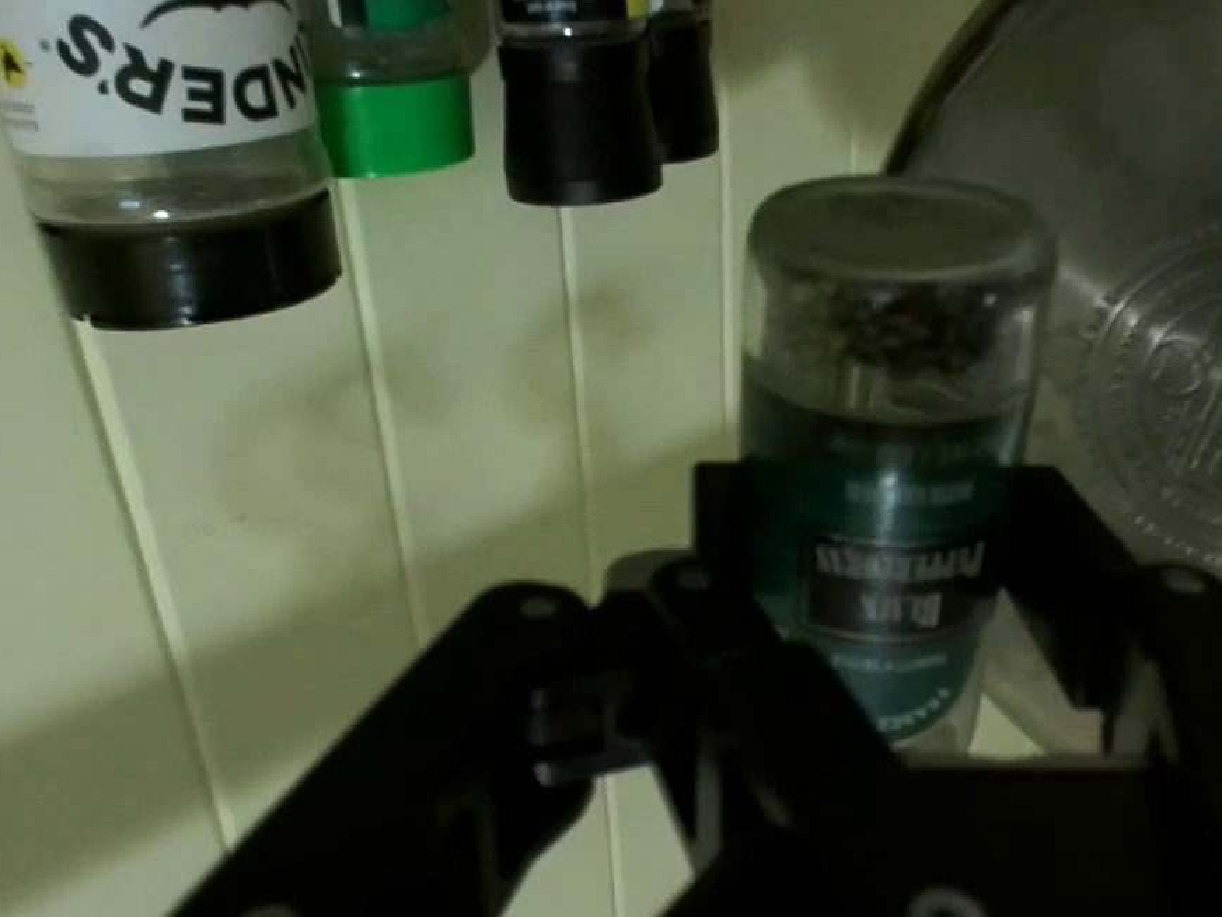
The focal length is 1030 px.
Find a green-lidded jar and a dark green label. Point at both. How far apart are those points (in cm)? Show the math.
Green-lidded jar: pixel (901, 262), depth ≈ 13.3 cm
Dark green label: pixel (876, 494), depth ≈ 13.9 cm
Offset in the image plane ≈ 3.0 cm
Depth offset = 13.9 - 13.3 = 0.6 cm
Total distance = √(offset in the image plane² + depth offset²) = √(3.0² + 0.6²) = 3.1 cm
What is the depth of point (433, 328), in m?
0.36
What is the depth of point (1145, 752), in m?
0.10
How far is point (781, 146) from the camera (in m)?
0.45
